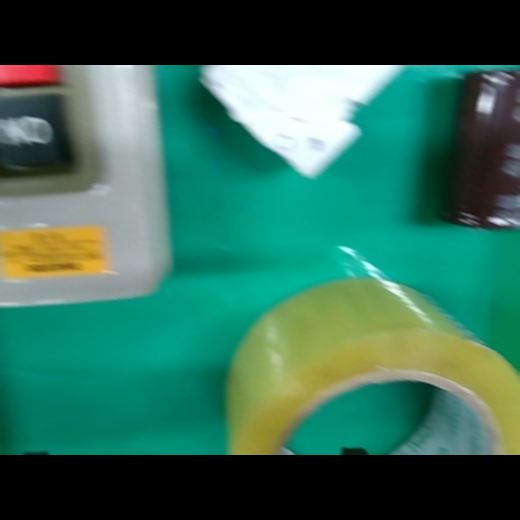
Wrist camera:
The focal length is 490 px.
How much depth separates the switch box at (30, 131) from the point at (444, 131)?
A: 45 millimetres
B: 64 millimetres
B
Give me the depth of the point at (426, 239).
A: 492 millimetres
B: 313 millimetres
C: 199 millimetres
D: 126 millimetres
C
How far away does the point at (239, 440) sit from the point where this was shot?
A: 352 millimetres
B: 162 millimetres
B
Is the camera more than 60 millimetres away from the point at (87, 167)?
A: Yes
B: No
A
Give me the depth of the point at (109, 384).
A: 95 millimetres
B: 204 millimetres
B
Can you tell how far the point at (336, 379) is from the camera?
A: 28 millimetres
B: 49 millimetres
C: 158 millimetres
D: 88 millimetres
C
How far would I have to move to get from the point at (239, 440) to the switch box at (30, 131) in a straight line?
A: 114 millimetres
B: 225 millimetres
A
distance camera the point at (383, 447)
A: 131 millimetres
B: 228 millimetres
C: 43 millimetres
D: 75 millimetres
B
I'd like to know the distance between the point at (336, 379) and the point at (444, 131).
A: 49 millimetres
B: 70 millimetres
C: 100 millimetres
C
